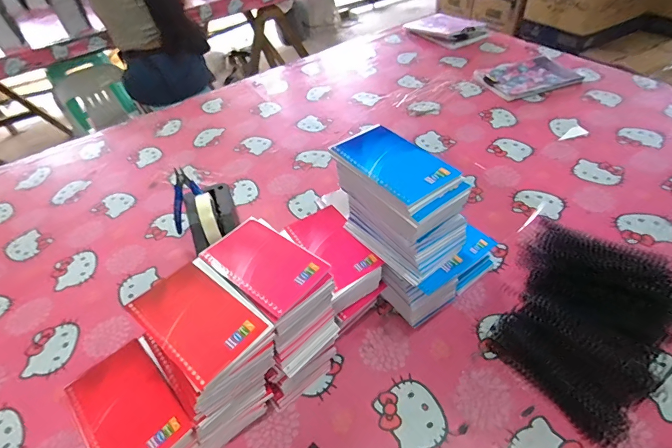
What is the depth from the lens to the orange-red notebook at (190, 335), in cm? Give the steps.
Edge pixels: (159, 280), (239, 366)
Real size parallel to the image plane ≈ 11.7 cm
Apparent size = √((239 - 159)² + (366 - 280)²) = 117 px
Focal length ≈ 380 px
Depth = focal length × real size / apparent size = 380 × 11.7 / 117 = 38.0 cm
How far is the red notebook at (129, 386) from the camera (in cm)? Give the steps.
Edge pixels: (121, 347), (184, 447)
Real size parallel to the image plane ≈ 12.0 cm
Apparent size = √((184 - 121)² + (447 - 347)²) = 118 px
Depth = focal length × real size / apparent size = 380 × 12.0 / 118 = 38.6 cm
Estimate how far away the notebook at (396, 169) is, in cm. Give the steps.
Edge pixels: (330, 148), (462, 177)
Real size parallel to the image plane ≈ 15.1 cm
Apparent size = √((462 - 330)² + (177 - 148)²) = 135 px
Depth = focal length × real size / apparent size = 380 × 15.1 / 135 = 42.5 cm
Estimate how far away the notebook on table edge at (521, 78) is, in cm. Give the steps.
Edge pixels: (474, 75), (582, 79)
Real size parallel to the image plane ≈ 28.1 cm
Apparent size = √((582 - 474)² + (79 - 75)²) = 108 px
Depth = focal length × real size / apparent size = 380 × 28.1 / 108 = 98.9 cm
